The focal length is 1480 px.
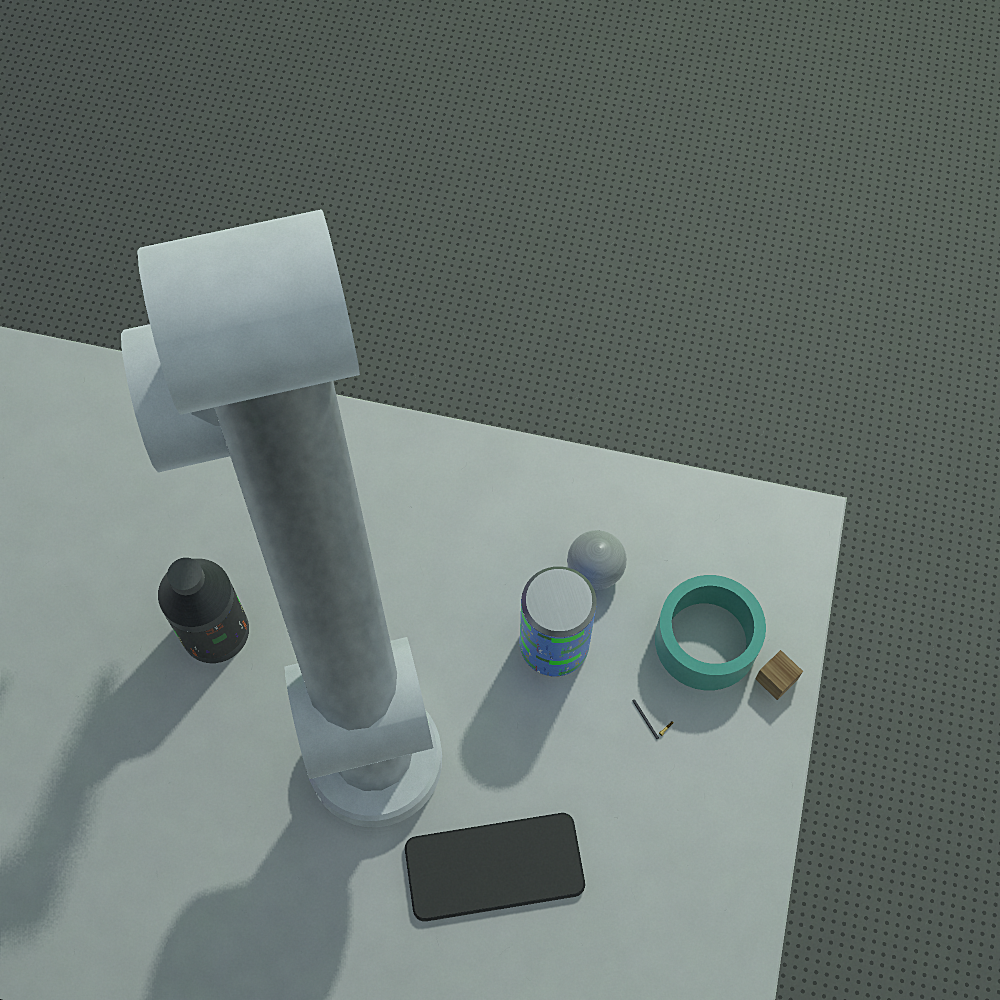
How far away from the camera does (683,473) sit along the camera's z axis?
1474mm

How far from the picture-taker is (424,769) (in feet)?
4.32

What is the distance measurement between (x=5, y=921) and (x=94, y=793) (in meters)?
0.13

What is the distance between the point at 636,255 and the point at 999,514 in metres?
0.75

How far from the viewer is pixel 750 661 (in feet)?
4.41

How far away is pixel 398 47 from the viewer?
2.77m

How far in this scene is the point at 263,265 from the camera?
774 mm

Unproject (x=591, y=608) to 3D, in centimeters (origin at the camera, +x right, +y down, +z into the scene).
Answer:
(8.0, 9.5, 128.6)

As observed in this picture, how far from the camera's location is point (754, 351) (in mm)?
2507

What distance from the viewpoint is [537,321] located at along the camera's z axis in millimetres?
2531

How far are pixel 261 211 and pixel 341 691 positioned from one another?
1.69 meters

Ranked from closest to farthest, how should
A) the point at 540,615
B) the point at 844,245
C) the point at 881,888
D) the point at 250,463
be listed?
1. the point at 250,463
2. the point at 540,615
3. the point at 881,888
4. the point at 844,245

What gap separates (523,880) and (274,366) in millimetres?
671

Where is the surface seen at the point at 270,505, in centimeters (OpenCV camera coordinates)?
(-14.1, 0.3, 90.7)

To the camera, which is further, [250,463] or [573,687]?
[573,687]

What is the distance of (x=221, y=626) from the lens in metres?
1.32

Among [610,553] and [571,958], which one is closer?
[571,958]

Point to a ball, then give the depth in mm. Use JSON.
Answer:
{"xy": [598, 558], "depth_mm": 1377}
